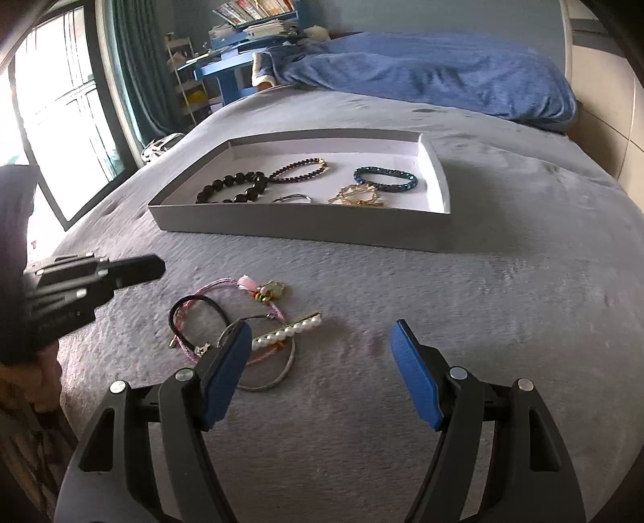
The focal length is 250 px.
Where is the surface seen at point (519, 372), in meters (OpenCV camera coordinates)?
(0.118, 0.064, 0.099)

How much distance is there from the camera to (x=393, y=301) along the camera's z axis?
0.152m

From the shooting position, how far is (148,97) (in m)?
1.241

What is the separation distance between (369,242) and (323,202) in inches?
2.96

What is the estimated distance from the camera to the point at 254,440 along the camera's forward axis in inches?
3.88

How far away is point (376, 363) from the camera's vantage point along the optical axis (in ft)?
0.406

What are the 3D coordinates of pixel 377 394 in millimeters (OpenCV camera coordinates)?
(30, 67, 111)

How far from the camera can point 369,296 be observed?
15.6 centimetres

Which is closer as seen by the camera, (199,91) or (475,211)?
(475,211)

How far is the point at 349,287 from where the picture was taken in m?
0.163

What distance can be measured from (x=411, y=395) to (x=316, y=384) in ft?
0.182

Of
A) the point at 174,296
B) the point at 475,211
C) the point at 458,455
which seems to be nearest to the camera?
the point at 458,455

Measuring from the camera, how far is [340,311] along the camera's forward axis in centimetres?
15.1

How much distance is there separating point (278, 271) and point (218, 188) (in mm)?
173

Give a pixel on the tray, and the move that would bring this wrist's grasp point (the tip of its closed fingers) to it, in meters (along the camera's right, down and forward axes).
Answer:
(305,225), offset (-0.011, -0.065, 0.058)

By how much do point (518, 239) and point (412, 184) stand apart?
122mm

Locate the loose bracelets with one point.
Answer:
(230, 311)

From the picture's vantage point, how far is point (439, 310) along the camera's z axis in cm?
14.1

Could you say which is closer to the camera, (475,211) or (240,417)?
(240,417)
